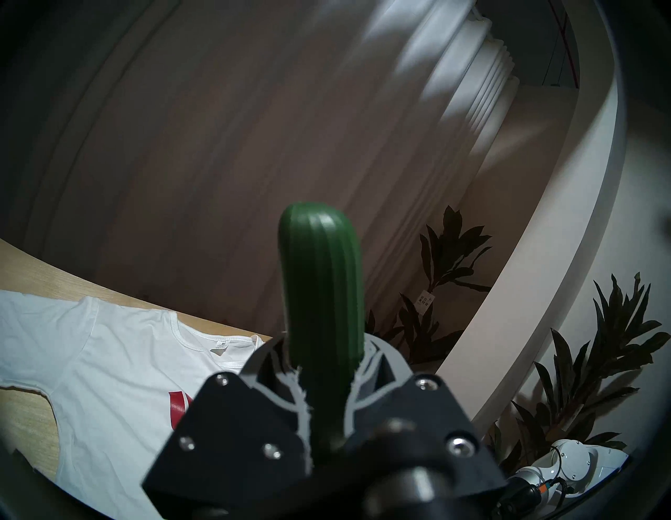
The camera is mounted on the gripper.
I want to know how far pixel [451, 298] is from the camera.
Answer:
1467 mm
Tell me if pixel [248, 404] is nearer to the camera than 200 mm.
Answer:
yep
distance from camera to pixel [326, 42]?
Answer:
959 mm
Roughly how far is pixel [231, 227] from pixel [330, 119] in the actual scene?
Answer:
635 mm
